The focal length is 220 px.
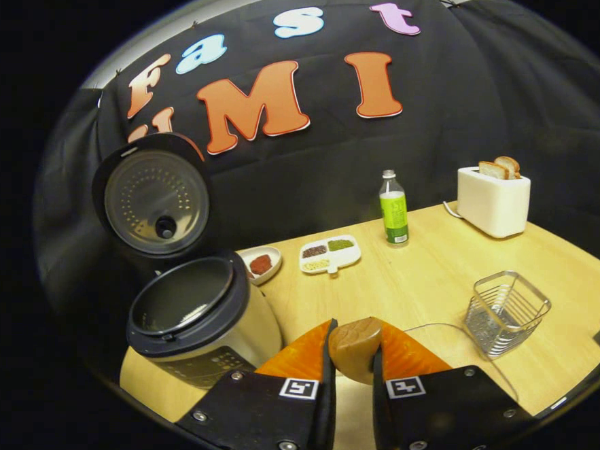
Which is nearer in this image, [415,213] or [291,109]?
[291,109]

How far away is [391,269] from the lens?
0.433 meters

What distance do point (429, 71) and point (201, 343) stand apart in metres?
0.997

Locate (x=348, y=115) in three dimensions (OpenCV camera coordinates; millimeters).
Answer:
(137, -404, 615)

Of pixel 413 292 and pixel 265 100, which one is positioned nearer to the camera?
pixel 413 292

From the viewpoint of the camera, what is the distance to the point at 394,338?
0.097m

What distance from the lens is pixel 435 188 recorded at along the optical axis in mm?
691

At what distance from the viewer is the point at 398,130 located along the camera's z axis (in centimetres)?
61.7

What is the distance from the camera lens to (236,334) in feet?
0.744

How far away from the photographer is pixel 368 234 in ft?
2.085

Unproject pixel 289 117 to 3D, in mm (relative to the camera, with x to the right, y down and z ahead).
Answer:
(-54, -388, 627)

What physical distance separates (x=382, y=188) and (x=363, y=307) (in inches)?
12.30

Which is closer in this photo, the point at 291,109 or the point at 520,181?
the point at 520,181

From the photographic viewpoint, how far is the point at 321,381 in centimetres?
6.8

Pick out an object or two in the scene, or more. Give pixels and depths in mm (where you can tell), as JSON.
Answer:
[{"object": "wooden spoon", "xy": [355, 347], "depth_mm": 87}, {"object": "open rice cooker", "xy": [200, 313], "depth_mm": 225}, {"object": "wire holder", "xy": [506, 313]}]

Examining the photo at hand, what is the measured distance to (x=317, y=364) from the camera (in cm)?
8.3

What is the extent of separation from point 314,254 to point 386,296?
0.280 m

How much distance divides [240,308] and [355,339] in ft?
0.599
